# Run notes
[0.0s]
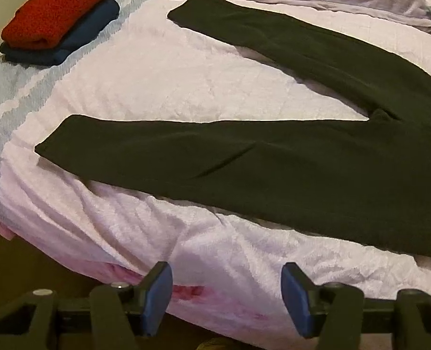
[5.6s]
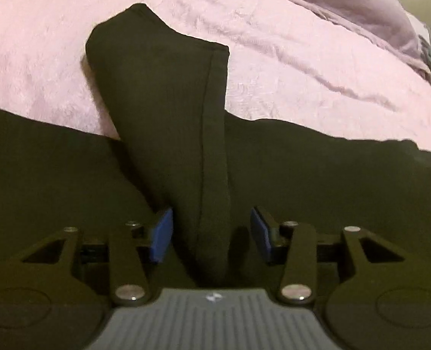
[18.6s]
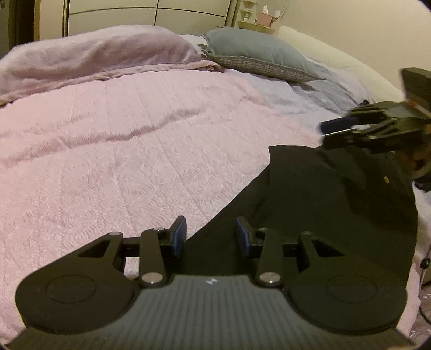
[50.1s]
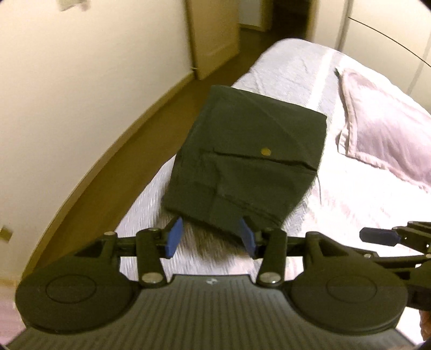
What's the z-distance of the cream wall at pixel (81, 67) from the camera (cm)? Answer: The camera is 77.9 centimetres from the cream wall at pixel (81, 67).
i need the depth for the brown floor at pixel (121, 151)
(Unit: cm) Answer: 132.9 centimetres, roughly.
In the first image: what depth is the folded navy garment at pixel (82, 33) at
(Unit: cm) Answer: About 80.5 centimetres from the camera.
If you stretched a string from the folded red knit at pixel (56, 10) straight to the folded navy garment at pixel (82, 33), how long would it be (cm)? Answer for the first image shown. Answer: I get 9.6 centimetres.
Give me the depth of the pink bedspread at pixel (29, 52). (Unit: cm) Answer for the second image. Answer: Estimated at 22.2 centimetres.
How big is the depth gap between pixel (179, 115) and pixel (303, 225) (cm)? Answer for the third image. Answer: By about 17.3 centimetres.
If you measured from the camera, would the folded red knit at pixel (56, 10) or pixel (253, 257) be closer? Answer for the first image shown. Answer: Pixel (253, 257).
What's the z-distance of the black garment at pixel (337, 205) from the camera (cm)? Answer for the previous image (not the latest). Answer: Close to 18.6 centimetres.
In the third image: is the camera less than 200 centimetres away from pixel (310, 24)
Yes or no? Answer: Yes
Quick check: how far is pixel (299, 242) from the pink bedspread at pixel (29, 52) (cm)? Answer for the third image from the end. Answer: I get 28.9 centimetres.
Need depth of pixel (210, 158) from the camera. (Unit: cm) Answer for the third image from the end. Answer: Roughly 17.2 centimetres from the viewpoint.
